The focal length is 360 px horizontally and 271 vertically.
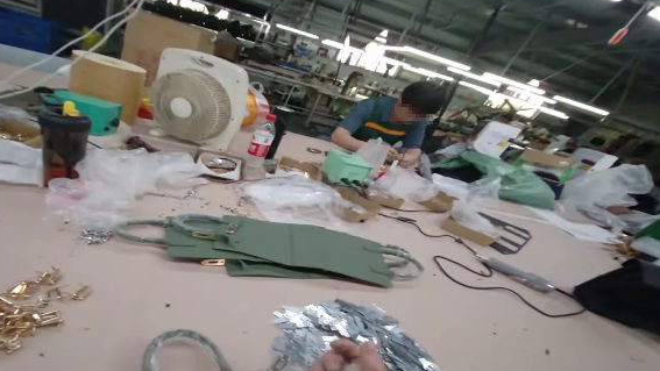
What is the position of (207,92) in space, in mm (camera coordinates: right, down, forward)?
(-359, -360, 1066)

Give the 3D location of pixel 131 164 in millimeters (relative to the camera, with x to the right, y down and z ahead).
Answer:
(-437, -63, 764)

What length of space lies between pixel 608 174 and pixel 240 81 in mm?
2274

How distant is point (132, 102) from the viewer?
46.25 inches

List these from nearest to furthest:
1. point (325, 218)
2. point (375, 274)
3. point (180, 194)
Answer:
point (375, 274) < point (180, 194) < point (325, 218)

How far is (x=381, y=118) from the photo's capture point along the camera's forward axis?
2.138m

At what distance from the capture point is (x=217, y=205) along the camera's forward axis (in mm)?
848

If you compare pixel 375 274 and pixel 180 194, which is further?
pixel 180 194

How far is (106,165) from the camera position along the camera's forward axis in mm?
706

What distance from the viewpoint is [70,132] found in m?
0.638

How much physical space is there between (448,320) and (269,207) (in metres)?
0.503

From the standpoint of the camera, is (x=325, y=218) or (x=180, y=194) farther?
(x=325, y=218)

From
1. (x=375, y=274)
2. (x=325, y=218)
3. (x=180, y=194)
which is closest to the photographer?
(x=375, y=274)

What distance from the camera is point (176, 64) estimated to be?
1082 mm

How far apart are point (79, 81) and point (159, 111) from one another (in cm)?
25.0

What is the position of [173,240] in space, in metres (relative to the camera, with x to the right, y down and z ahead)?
(-0.283, 0.132, 0.617)

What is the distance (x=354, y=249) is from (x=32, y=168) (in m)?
0.703

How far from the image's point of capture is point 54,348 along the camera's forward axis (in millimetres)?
361

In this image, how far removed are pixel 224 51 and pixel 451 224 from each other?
4.429 metres

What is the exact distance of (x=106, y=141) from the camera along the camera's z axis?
0.990m

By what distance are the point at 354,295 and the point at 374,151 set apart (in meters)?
0.764

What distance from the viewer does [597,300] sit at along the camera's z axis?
106.5cm
